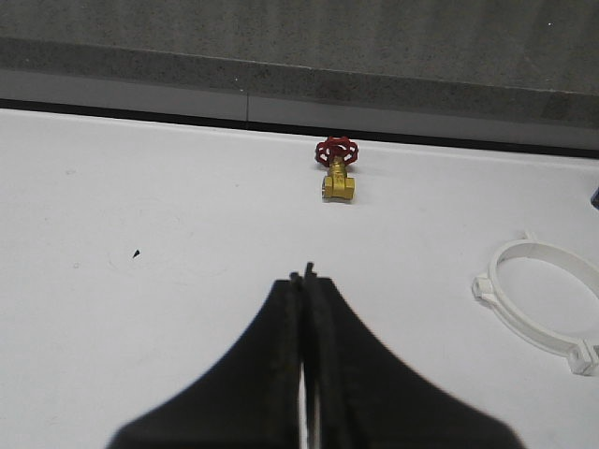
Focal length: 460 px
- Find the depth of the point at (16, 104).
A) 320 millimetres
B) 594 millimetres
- B) 594 millimetres
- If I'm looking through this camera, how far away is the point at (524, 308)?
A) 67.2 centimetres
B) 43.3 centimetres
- B) 43.3 centimetres
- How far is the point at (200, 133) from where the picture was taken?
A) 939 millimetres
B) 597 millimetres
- B) 597 millimetres
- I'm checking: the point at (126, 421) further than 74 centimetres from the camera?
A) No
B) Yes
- A) No
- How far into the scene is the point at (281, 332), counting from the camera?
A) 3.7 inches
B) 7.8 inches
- A) 3.7 inches
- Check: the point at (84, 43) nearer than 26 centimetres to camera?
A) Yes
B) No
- B) No
